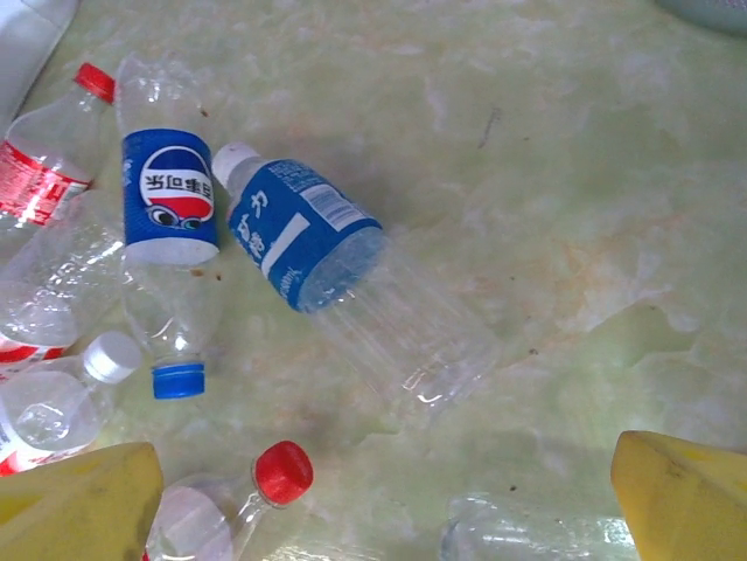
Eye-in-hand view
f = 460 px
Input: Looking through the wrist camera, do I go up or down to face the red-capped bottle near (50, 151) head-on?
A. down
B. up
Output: B. up
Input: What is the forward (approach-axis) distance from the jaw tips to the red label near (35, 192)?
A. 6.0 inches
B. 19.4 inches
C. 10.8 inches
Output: C. 10.8 inches
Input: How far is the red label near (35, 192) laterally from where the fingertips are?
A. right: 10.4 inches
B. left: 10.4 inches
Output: B. left: 10.4 inches
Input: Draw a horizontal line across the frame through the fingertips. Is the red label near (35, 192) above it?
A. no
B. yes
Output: B. yes
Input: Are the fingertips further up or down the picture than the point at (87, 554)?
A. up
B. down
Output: A. up
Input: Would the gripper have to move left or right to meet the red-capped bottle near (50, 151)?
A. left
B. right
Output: A. left
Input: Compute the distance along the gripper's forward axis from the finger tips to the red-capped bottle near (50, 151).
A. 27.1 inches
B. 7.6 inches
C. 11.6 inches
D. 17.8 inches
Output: C. 11.6 inches
